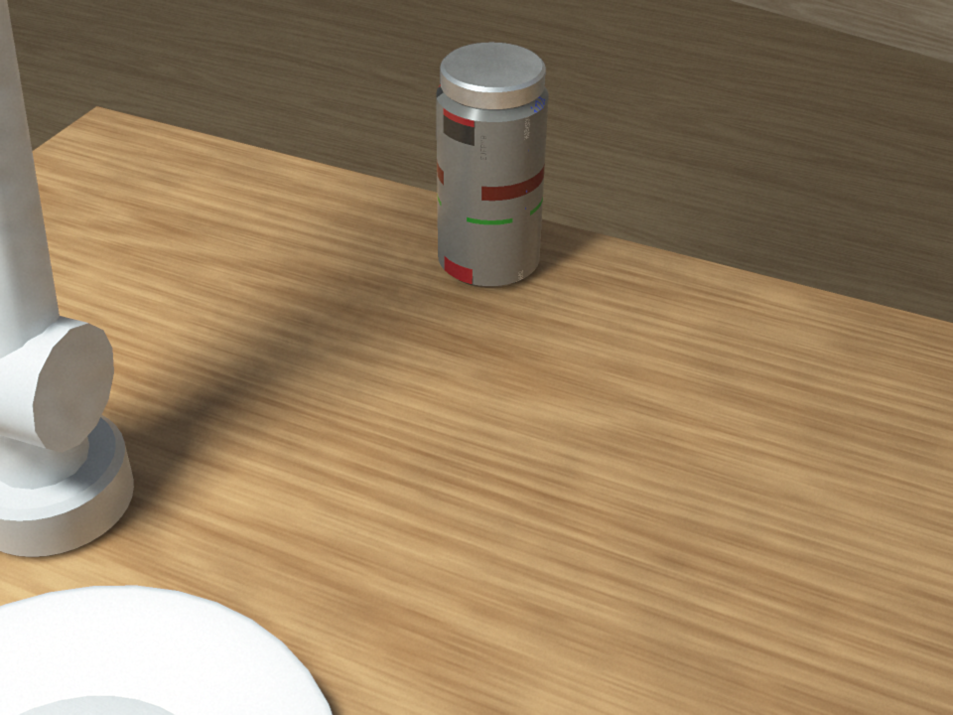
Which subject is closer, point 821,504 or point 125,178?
point 821,504

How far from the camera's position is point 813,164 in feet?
7.323

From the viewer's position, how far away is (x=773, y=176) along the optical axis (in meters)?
2.198

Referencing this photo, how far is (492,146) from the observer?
2.377 ft

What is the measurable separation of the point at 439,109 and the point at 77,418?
0.288 m

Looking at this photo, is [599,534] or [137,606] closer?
[137,606]

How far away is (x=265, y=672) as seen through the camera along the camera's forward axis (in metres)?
0.548

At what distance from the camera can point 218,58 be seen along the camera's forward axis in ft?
8.313

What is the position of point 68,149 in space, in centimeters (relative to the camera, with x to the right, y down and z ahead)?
(-31.4, -16.0, 93.0)

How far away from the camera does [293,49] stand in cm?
257.0

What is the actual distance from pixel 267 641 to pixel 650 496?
0.732ft

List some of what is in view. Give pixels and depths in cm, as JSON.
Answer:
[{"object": "jar", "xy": [490, 163], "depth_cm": 73.2}]

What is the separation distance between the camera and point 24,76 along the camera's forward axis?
8.069ft

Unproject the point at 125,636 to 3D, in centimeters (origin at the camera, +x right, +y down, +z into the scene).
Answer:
(-16.5, 13.1, 56.6)

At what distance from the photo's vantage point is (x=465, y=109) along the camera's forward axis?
2.356 feet

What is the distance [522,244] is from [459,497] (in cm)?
19.8

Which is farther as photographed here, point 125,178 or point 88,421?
point 125,178

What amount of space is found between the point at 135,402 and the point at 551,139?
1.676m
